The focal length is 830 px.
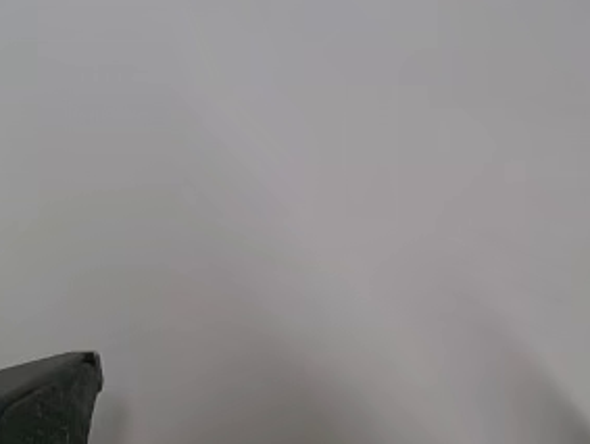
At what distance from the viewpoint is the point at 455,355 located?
0.134m

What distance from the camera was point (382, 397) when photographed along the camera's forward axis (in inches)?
4.99

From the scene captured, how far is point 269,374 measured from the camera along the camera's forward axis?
0.415ft

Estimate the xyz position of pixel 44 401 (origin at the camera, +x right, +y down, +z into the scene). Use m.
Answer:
(-0.025, 0.018, 0.082)

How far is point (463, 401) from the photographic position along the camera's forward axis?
128 millimetres

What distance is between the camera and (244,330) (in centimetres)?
13.1

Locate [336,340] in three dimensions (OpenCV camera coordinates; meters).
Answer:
(0.007, 0.019, 0.133)

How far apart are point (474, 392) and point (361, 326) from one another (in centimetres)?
2.1

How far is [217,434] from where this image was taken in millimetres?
118

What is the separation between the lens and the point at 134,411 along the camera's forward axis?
11.7cm

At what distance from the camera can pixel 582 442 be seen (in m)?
0.125

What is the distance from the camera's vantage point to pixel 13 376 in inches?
3.34

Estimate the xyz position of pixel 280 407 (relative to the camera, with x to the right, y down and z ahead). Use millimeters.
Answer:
(-2, 28, 123)
